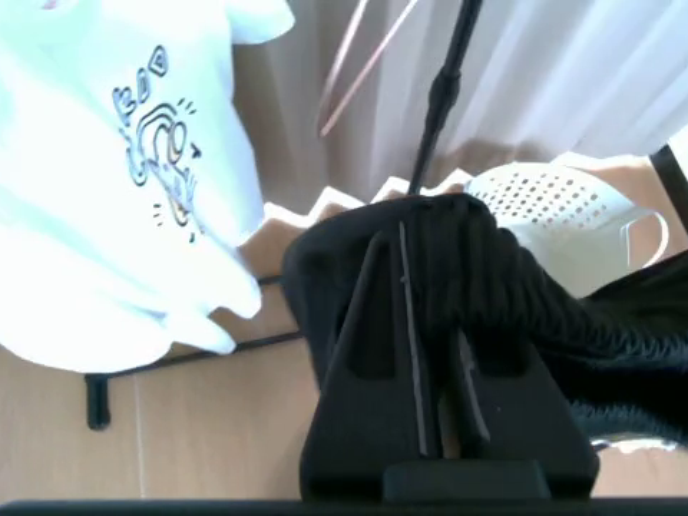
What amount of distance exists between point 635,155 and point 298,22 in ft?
4.46

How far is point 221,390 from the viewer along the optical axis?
1.25 meters

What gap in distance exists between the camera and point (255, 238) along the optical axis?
1.38 m

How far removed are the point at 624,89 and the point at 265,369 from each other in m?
1.18

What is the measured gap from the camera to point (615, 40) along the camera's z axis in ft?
3.11

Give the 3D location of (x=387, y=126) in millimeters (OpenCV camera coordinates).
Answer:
(103, -304, 1087)

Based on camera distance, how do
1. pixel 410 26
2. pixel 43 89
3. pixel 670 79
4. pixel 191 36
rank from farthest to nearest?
pixel 670 79
pixel 410 26
pixel 191 36
pixel 43 89

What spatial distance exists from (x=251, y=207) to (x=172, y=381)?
592 millimetres

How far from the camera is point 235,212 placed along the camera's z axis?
0.89 m

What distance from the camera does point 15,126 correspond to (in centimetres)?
34.8

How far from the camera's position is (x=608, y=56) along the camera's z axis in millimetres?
996

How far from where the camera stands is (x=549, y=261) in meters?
1.38

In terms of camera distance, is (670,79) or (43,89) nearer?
(43,89)

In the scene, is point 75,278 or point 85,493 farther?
point 85,493

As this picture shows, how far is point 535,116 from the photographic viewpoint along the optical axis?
118.3 centimetres

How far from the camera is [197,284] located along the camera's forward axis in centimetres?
67.6

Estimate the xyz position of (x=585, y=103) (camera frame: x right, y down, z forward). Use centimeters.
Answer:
(63.3, -40.4, 117.6)

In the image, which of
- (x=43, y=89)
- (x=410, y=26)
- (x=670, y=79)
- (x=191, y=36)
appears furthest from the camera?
(x=670, y=79)

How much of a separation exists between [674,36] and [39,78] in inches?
46.66

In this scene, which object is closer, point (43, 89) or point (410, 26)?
point (43, 89)

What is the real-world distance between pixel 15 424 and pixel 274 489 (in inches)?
25.62

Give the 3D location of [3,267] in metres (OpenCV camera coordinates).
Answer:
(-0.233, 0.007, 0.343)

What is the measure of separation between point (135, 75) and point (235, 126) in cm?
24.0
